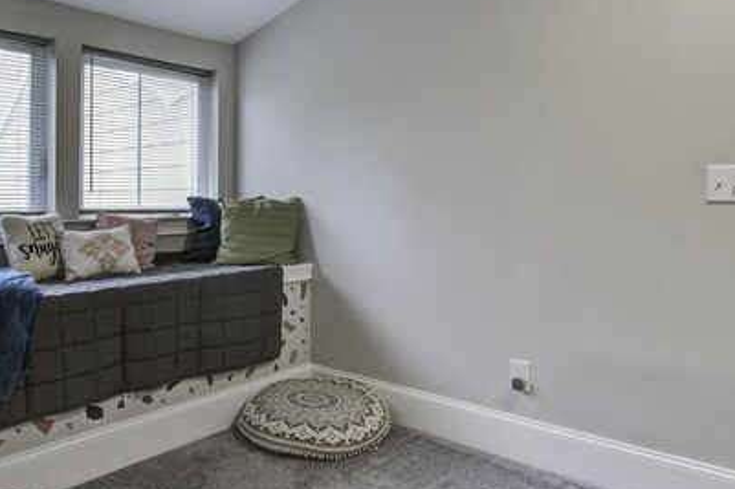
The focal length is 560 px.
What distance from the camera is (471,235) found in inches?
97.6

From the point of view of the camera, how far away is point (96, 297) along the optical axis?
2101 millimetres

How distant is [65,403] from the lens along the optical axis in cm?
202

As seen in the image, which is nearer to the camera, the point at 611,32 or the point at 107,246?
the point at 611,32

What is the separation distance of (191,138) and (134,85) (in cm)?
45

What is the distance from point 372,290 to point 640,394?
3.96 ft

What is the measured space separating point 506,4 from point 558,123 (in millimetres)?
546

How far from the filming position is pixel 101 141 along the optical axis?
2827mm

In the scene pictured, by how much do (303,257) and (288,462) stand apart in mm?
1122

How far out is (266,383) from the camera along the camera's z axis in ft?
9.39

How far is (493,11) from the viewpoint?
2.35m

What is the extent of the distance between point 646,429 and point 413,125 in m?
1.51

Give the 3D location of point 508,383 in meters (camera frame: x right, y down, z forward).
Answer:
(0.57, 0.57, 2.43)

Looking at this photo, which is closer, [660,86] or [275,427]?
[660,86]

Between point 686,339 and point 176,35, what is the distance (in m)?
2.83

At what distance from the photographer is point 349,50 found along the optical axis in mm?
2816

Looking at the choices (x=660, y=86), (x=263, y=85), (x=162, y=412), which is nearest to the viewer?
(x=660, y=86)

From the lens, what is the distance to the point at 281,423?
2430 mm

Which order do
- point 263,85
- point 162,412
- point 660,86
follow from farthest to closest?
1. point 263,85
2. point 162,412
3. point 660,86

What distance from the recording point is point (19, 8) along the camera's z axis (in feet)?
7.86

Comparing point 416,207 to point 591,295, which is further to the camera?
point 416,207

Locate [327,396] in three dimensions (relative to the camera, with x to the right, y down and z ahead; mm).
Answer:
(-199, 709, 2672)

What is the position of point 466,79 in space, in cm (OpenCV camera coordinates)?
(42, -72, 244)
